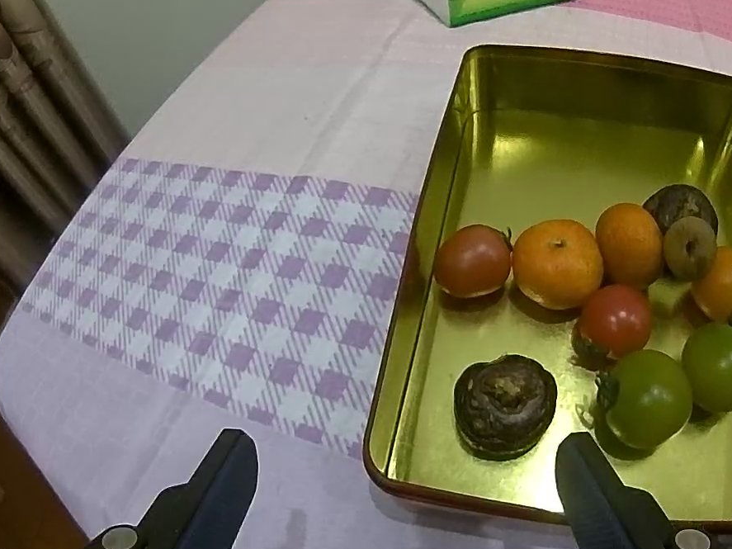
depth order the cloth at column 219, row 284 vs the dark wrinkled fruit at column 504, row 399 - farther: The cloth.
estimated width of the dark wrinkled fruit at column 504, row 399: 3.8 centimeters.
the gold tin tray camera range: 27.4 centimeters.
